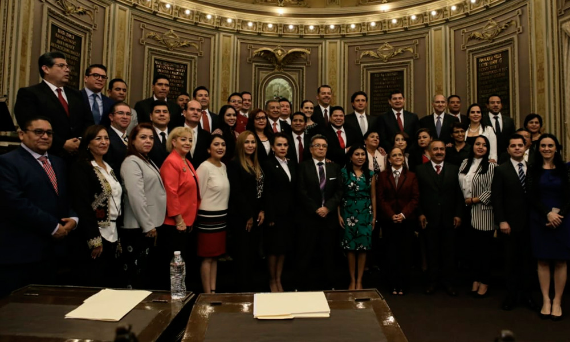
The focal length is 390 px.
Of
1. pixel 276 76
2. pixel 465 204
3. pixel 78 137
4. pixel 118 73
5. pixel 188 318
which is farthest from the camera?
pixel 276 76

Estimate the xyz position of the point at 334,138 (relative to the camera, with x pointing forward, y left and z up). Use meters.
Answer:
(4.50, -0.57, 0.37)

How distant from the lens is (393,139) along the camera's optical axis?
15.1 feet

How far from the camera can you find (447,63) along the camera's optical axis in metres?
8.48

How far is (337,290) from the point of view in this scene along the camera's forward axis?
1.71 meters

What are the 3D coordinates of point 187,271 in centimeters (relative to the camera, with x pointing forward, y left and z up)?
(365, 90, -93)

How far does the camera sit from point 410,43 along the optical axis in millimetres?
8969

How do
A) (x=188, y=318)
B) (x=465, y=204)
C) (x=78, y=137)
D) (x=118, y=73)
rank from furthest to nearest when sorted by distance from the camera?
(x=118, y=73)
(x=465, y=204)
(x=78, y=137)
(x=188, y=318)

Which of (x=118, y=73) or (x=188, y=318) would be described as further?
(x=118, y=73)

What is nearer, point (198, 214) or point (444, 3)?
point (198, 214)

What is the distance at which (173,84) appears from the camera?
8766mm

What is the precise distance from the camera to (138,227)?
2988 mm

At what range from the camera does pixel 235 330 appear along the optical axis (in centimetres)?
131

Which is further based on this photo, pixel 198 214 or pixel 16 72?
pixel 16 72

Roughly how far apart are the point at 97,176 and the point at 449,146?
3.75m

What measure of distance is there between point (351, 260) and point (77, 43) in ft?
21.0

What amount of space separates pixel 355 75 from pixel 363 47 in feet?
2.26

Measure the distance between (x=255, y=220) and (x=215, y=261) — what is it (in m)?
0.52

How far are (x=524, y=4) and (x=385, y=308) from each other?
7.79m

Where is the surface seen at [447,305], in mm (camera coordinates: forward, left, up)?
(3637, -1504, -1241)

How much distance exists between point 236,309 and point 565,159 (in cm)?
662

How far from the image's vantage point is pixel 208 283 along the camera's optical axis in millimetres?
3438

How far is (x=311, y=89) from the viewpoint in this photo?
9625 mm
